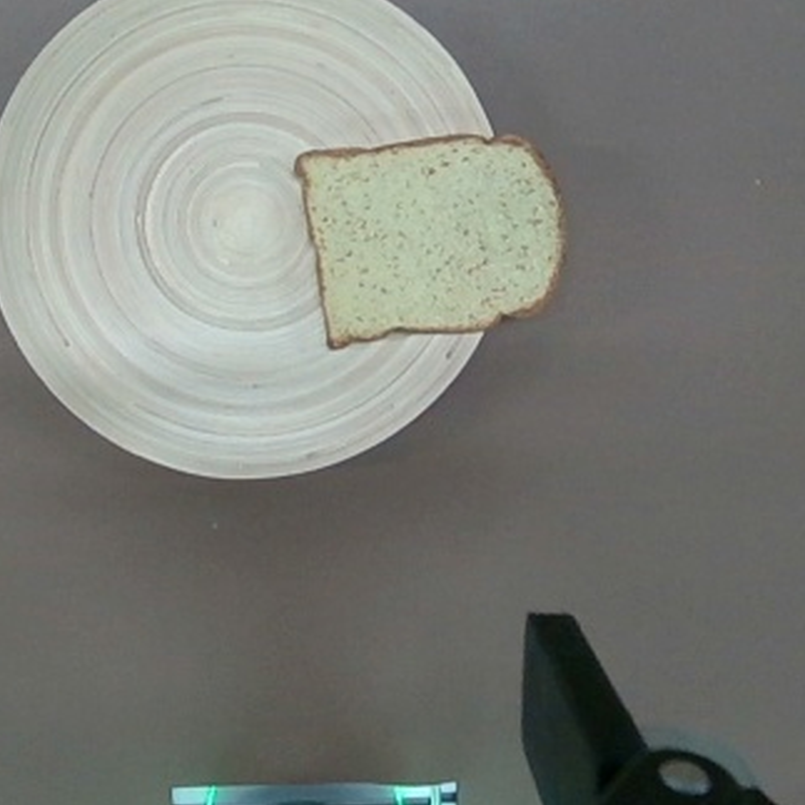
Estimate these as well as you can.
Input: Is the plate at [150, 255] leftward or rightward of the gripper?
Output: Left!
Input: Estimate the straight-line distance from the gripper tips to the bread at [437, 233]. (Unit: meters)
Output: Approximately 0.390 m.
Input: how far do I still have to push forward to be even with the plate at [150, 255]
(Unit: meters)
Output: Around 0.420 m forward.
